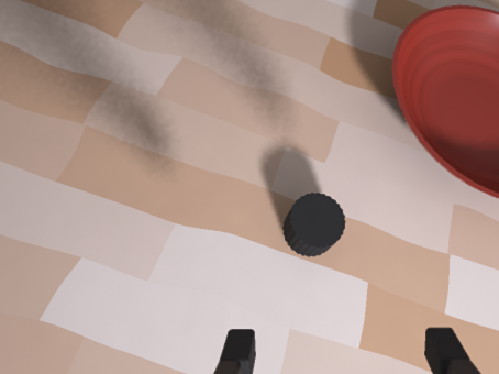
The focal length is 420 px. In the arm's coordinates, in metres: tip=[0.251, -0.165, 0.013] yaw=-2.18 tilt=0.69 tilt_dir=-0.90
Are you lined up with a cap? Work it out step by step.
Cap: at (313, 224)
Going straight down, the gripper lands at: (299, 349)
Offset right in the picture ≈ 0.002 m
Offset up in the picture ≈ 0.053 m
Picture right, in the arm's axes = (cos(yaw), sin(yaw)) = (cos(-2.18), sin(-2.18)) = (-0.572, -0.820)
Picture up, in the arm's axes = (-sin(yaw), cos(yaw)) = (0.820, -0.572)
Move = offset right × picture right + offset up × picture up = 0.002 × (-0.572, -0.820) + 0.053 × (0.820, -0.572) = (0.042, -0.032) m
Goal = tip + move = (0.251, -0.165) + (0.042, -0.032) = (0.293, -0.197) m
Distance to move = √(0.042² + (-0.032)²) = 0.053 m
Lined up (within 0.02 m)? 0.053 ≥ 0.02, so no
